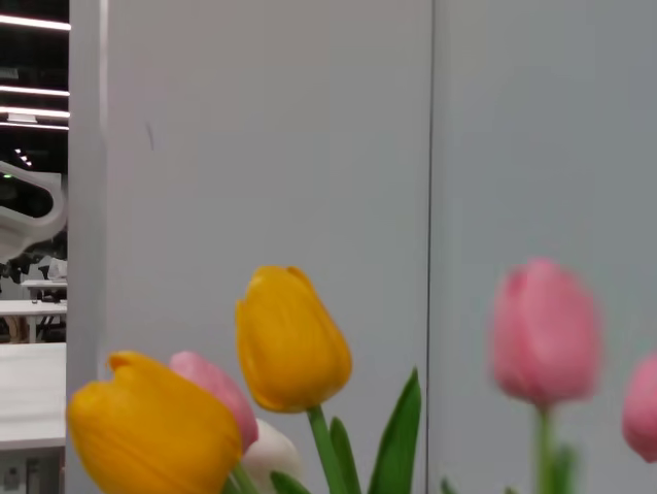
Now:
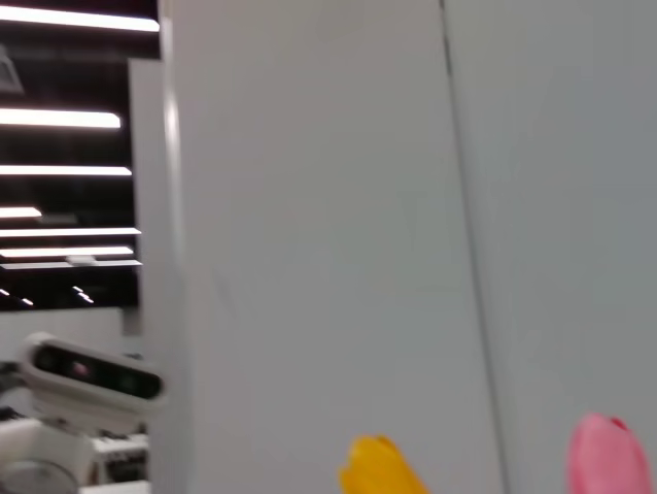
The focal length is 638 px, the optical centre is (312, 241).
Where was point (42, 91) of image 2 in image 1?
out of view
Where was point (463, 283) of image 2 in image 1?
[418, 161]
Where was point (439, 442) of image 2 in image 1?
[371, 322]
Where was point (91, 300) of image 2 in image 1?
[29, 163]
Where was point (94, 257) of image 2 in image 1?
[34, 117]
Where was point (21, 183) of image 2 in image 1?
out of view
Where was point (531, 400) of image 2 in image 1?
[470, 287]
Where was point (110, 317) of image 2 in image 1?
[52, 183]
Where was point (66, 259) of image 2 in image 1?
[7, 117]
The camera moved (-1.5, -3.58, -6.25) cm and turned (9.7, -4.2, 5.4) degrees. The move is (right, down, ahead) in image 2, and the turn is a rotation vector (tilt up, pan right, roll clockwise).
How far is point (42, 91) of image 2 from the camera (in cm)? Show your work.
In image 1: out of view, so can't triangulate
Estimated depth ≈ 444.4 cm
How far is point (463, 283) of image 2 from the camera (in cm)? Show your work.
In image 1: (418, 161)
Lens distortion: small
Without the rotation = (418, 161) rotated by (-9.7, 4.2, -5.4) degrees = (463, 257)
Parallax in y = 257 - 283 = -26 px
Pixels from centre = 257 - 241 = 16 px
Depth = (focal length · move down - pixels from centre · move ahead) / parallax = (638 · (-3.58) - 16 · (-6.25)) / (-26) = (-2284.04 - (-100)) / (-26) = -2184.04 / (-26) = 84.0 cm
